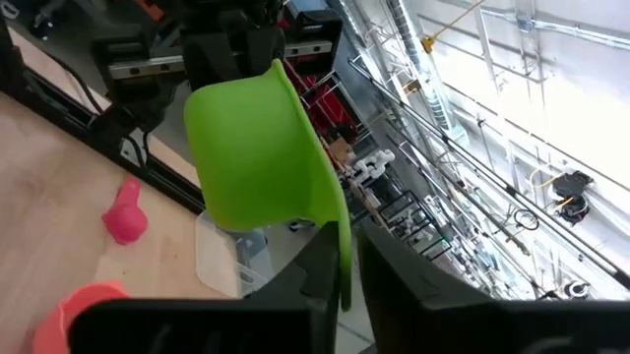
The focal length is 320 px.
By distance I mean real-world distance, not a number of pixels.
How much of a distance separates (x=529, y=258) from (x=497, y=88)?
250.3 centimetres

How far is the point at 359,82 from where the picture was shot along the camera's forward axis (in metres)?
4.903

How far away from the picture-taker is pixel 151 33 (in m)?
0.223

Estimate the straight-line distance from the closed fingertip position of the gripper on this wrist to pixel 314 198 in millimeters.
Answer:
20

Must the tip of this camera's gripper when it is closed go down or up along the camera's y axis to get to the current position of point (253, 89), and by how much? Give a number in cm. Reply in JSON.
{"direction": "up", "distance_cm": 5.2}

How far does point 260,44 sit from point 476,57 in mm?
4102

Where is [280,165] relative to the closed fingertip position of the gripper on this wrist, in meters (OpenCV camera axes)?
(-0.024, -0.023, 0.009)

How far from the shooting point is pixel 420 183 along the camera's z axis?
16.985 ft

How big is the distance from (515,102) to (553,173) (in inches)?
36.68

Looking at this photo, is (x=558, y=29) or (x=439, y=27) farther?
(x=439, y=27)

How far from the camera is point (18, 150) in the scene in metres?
0.418

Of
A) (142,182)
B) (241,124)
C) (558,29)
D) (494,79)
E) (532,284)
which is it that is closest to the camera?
(241,124)

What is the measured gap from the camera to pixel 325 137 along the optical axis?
4.163m

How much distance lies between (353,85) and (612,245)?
12.101ft

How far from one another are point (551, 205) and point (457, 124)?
1.690 m

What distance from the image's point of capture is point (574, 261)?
12.650 feet

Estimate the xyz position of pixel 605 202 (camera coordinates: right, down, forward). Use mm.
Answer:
(2934, 232, 3211)

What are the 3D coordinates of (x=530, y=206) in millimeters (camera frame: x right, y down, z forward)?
(2137, 278, 3169)

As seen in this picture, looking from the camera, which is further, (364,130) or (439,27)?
(364,130)

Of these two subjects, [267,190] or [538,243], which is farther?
[538,243]

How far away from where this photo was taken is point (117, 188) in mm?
532

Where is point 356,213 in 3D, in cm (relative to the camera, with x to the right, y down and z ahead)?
(51.9, 43.8, 404.6)

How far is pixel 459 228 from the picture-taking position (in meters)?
5.029

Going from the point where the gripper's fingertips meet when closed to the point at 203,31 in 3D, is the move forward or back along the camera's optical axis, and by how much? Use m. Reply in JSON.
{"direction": "forward", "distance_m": 0.105}

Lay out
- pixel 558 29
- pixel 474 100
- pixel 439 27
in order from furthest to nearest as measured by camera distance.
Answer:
1. pixel 474 100
2. pixel 439 27
3. pixel 558 29

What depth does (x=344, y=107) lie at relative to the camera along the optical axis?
481.0cm

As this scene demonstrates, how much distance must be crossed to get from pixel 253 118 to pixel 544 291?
5.537 m
